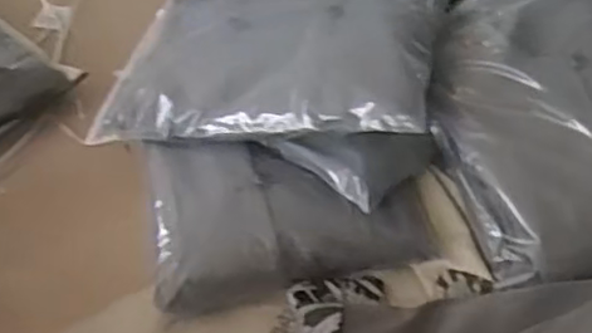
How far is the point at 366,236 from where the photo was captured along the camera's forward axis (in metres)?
0.754

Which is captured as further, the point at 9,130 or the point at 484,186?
the point at 9,130

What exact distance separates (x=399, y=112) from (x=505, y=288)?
0.193 metres

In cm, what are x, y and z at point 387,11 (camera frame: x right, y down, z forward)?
(9.2, -15.4, 79.8)

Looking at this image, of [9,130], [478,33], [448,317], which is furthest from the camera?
[9,130]

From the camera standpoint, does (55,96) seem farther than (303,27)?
Yes

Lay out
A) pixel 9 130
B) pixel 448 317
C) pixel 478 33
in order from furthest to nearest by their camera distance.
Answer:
pixel 9 130
pixel 478 33
pixel 448 317

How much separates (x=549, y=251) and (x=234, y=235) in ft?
0.992

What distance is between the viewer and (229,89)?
0.828 metres

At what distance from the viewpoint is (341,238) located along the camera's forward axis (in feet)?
2.452

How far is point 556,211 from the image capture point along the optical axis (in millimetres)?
737

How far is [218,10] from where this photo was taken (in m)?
0.932

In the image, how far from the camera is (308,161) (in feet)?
2.686

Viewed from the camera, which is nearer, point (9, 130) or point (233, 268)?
point (233, 268)

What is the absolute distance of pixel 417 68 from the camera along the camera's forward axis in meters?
0.763

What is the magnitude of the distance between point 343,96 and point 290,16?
156 millimetres

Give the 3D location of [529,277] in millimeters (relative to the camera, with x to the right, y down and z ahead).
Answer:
(219, 103, 722)

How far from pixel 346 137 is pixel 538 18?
9.55 inches

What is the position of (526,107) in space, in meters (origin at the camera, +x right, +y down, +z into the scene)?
(0.224, -0.058, 0.759)

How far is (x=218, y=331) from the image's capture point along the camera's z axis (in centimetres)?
76.0

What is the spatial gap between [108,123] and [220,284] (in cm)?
22.8

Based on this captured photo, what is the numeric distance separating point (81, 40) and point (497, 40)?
0.540 m

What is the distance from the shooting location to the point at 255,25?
34.57 inches
